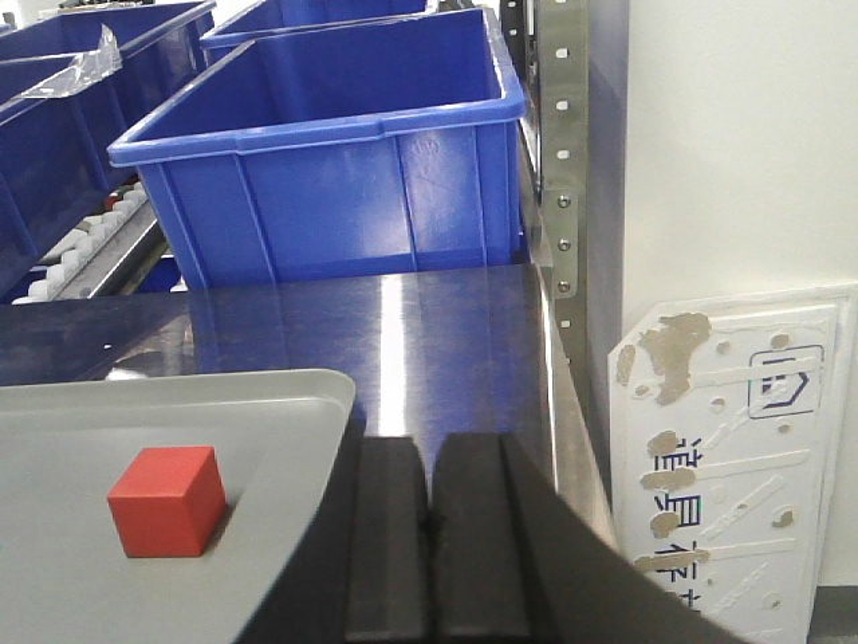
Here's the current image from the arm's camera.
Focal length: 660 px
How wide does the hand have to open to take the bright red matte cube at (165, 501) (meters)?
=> 0.05 meters
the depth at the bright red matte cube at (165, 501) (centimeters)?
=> 31 centimeters
